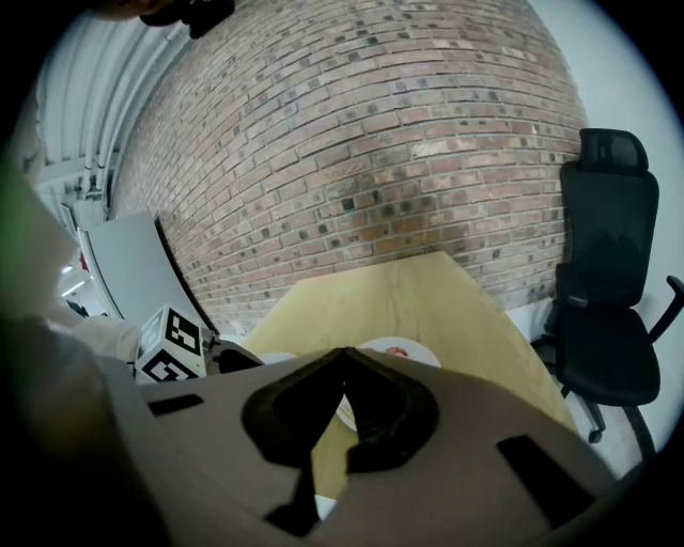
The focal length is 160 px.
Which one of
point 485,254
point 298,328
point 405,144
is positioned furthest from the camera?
point 485,254

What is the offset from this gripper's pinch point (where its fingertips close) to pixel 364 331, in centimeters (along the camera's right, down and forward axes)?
(5.0, 7.3, 20.0)

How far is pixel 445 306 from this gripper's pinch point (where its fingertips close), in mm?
284

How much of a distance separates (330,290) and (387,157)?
479mm

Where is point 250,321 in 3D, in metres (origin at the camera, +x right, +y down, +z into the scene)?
(-0.616, 0.348, 0.955)

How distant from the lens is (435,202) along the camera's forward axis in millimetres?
483

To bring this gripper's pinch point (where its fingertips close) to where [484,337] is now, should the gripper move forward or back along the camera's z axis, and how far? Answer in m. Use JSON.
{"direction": "forward", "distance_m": 0.087}

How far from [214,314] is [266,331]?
1055 millimetres

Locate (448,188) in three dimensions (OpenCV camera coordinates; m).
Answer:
(0.353, -0.270, 0.454)

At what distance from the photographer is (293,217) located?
607 millimetres

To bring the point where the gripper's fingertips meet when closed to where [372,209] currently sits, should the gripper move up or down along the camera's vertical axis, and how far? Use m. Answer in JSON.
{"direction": "up", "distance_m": 0.259}

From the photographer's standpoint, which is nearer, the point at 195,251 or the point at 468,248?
the point at 468,248

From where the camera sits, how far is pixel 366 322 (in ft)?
1.092

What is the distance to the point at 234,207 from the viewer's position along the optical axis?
0.635m

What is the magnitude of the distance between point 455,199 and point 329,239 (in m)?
0.482

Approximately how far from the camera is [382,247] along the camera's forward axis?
589 mm

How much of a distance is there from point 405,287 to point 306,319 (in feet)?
0.902

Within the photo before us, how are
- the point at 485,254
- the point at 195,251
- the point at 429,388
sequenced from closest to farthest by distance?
1. the point at 429,388
2. the point at 485,254
3. the point at 195,251

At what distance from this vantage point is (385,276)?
0.499 metres

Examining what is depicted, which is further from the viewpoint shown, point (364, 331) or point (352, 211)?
point (352, 211)

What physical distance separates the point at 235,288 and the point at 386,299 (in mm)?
889

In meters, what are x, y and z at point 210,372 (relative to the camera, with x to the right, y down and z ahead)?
(-0.181, 0.141, 0.159)

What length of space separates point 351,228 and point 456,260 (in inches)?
16.82

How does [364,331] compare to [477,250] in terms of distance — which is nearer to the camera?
[364,331]

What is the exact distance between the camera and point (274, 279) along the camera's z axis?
758mm

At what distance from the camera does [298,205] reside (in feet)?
1.912

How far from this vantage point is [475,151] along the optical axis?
1.234 ft
